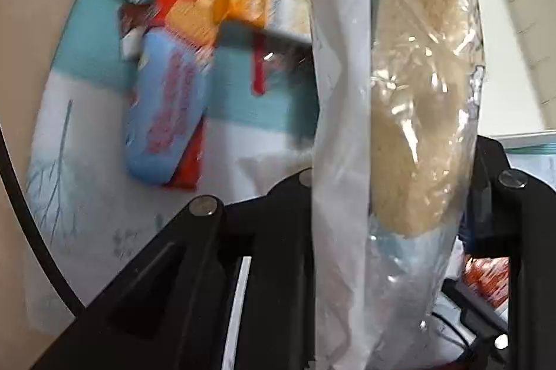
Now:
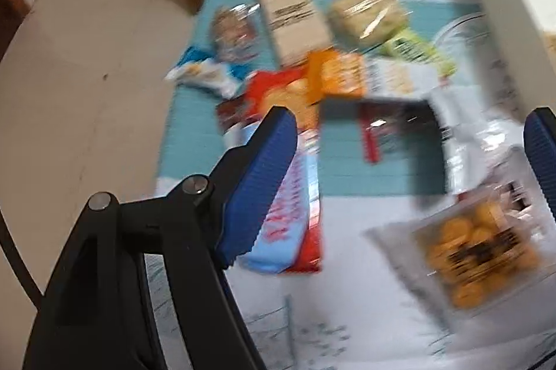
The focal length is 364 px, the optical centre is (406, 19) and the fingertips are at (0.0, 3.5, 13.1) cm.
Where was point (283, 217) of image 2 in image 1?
[168, 130]
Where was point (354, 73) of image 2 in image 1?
[260, 3]
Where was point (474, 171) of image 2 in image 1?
[354, 123]
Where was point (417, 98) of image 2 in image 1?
[312, 41]
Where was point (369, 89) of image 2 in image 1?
[271, 21]
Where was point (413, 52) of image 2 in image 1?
out of view
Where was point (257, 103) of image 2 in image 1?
[163, 11]
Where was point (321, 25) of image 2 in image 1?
out of view
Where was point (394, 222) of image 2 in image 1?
[269, 156]
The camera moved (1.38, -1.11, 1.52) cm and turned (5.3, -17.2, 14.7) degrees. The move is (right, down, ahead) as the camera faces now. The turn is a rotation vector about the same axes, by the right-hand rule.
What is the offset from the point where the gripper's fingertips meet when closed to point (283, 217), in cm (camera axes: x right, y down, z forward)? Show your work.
Same point in image 1: (168, 130)
Lens distortion: too large to triangulate
Depth by eye ≈ 21.9 cm
Right of the camera ≈ -8.6 cm
Down from the camera ≈ 14.0 cm
Offset = (right, down, depth) - fingertips = (-8.6, 14.0, 21.9) - (0.0, 3.5, 13.1) = (-8.6, 10.5, 8.8) cm
Would closing now pinch that exact spot? no
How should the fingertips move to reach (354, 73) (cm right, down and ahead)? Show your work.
Same point in image 1: (260, 3)
Lens distortion: too large to triangulate
Depth by eye ≈ 29.7 cm
Right of the camera = (x - centre x) × depth / focal length = (354 - 406) × 29.7 / 364 = -4.2 cm
Down from the camera = (y - centre y) × depth / focal length = (73 - 19) × 29.7 / 364 = 4.4 cm
Offset = (right, down, depth) - fingertips = (-4.2, 4.4, 29.7) - (0.0, 3.5, 13.1) = (-4.2, 0.9, 16.6) cm
Would closing now pinch that exact spot? no
